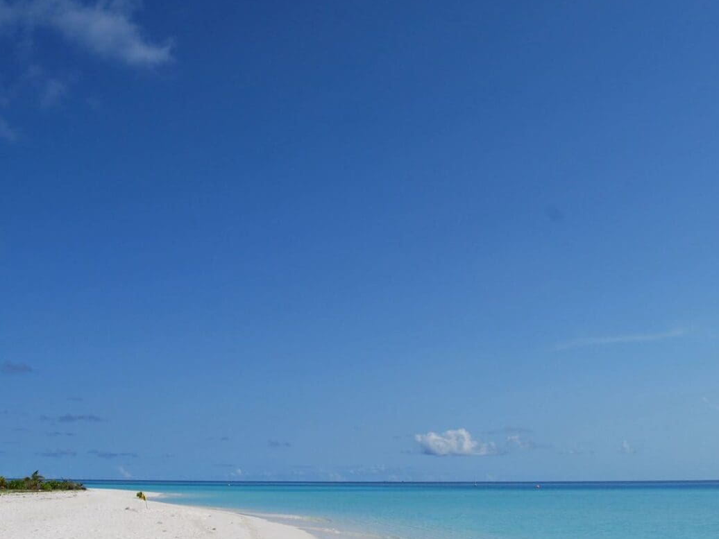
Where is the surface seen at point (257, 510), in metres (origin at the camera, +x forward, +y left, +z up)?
(50.28, 7.86, -18.55)

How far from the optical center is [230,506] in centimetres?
5658

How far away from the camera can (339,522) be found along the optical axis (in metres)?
38.8

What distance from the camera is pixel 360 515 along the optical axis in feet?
156

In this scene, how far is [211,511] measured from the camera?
41.9 metres

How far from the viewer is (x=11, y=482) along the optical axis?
2395 inches

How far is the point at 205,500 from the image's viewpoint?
71.7 meters

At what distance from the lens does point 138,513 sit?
1238 inches

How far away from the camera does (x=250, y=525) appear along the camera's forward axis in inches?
1246

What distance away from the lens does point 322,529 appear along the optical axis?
3317 cm

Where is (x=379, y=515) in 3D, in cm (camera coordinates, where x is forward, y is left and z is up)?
(4707, -139, -1752)
